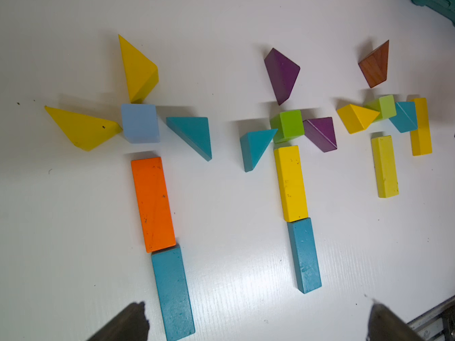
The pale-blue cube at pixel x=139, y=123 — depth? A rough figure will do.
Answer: Roughly 0.21 m from the viewpoint.
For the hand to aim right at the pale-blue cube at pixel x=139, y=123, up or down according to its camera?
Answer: Nudge it up.
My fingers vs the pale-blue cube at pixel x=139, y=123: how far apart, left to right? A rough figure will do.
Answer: Roughly 0.11 m left.
